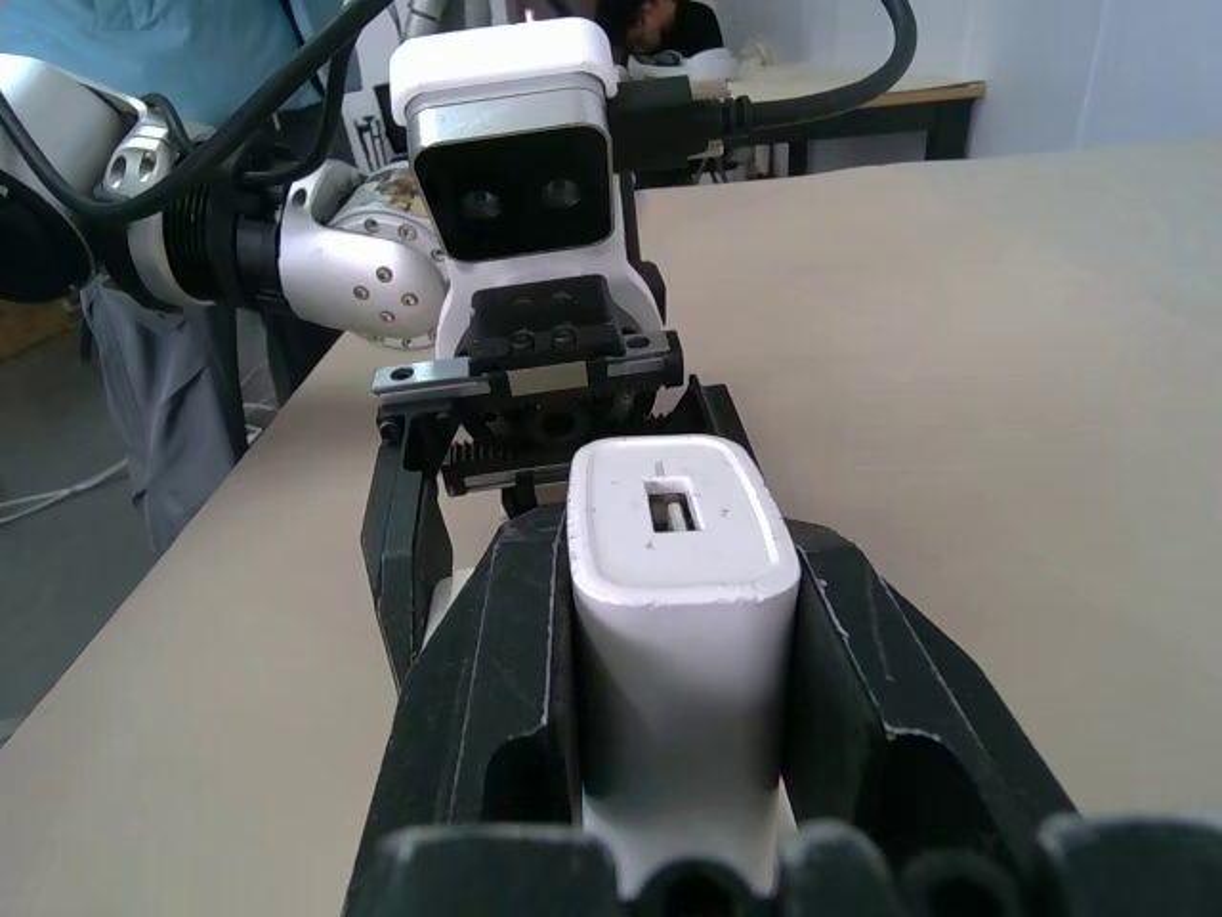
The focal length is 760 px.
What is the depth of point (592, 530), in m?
0.078
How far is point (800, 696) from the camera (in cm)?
7.2
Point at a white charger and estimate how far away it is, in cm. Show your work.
Pixel: (676, 575)
Endpoints: (583, 662), (787, 662)
Span in pixels = 787 − 583 = 204 px
Real span ≈ 2.0 cm
Depth = focal length × real span ÷ span in pixels = 760 × 2.0 ÷ 204 = 7.5 cm
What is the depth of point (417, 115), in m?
0.147
